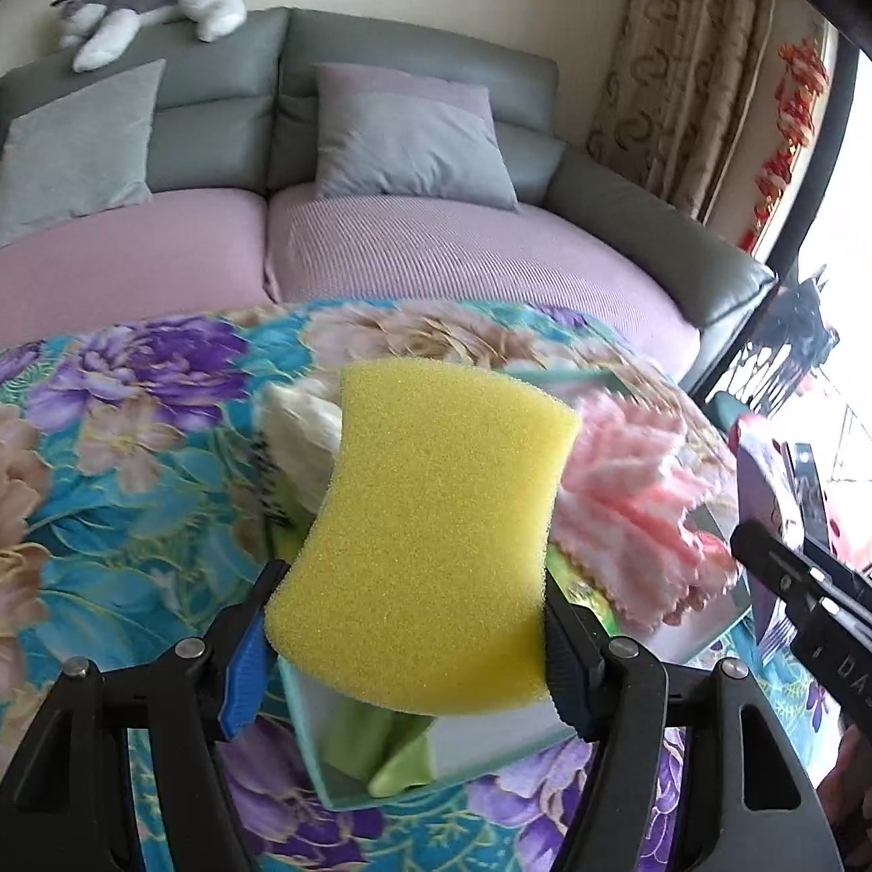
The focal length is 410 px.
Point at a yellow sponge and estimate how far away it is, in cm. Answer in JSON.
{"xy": [409, 601], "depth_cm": 8.9}
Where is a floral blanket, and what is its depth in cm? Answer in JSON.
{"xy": [62, 498], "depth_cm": 19.7}
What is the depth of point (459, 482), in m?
0.102
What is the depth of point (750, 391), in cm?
124.0
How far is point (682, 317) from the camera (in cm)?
63.8
